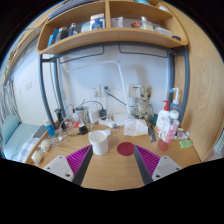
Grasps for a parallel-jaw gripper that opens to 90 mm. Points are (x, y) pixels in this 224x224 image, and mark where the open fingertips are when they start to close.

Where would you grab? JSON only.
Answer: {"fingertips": [[76, 131], [89, 127]]}

